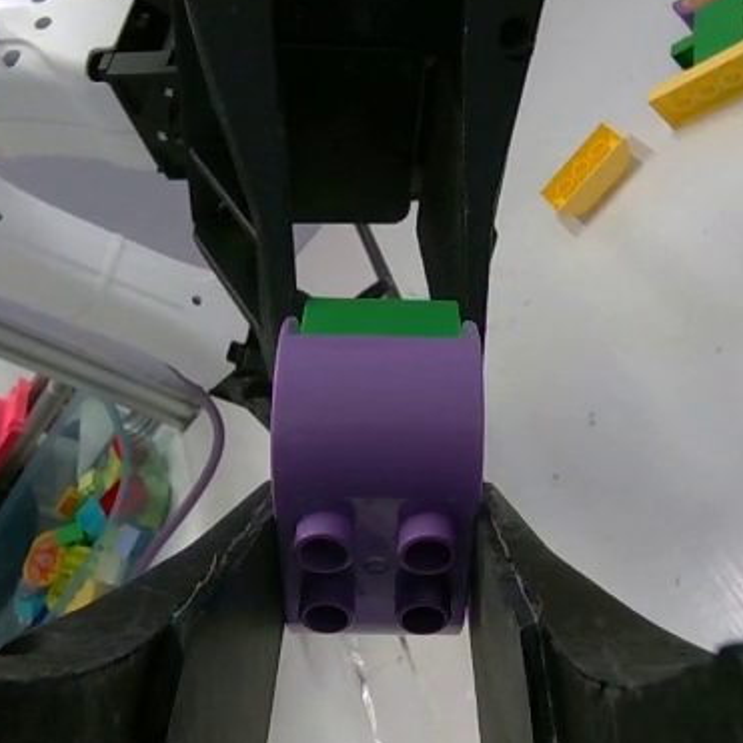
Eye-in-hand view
Not the length, the width: how wide is the purple lego at column 377, row 413, in centimeters? A rough figure will do. Format: JSON
=> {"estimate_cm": 3}
Camera distance of the purple lego at column 377, row 413, in centimeters? A rough figure will do. Format: JSON
=> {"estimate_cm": 12}
please estimate depth for the green lego at column 737, row 13
(in centimeters) A rough figure will do. Format: JSON
=> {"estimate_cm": 46}
